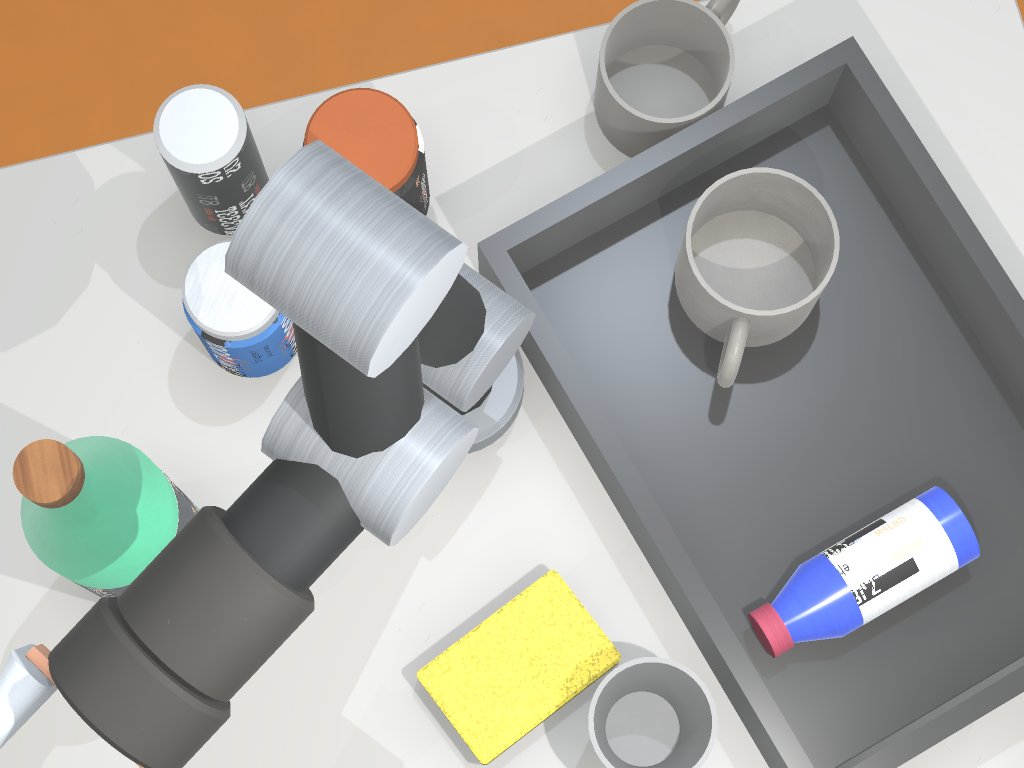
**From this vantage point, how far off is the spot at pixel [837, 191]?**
The camera is 1.29 m from the spot at pixel [837, 191].

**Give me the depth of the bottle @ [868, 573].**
Looks like 1.19 m.

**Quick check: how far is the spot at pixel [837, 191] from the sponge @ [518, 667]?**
Looks like 0.36 m.

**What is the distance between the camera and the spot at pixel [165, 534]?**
It's about 1.07 m away.

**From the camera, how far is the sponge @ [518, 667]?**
1.20 m from the camera.

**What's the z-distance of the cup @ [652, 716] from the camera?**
1.22 m or so.

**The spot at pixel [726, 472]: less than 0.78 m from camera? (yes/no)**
No.

